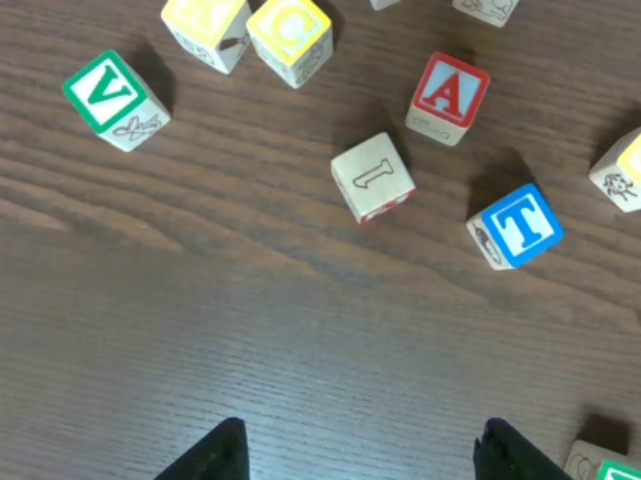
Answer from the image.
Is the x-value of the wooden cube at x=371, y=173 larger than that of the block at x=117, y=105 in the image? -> Yes
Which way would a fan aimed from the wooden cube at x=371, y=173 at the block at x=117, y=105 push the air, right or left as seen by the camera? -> Left
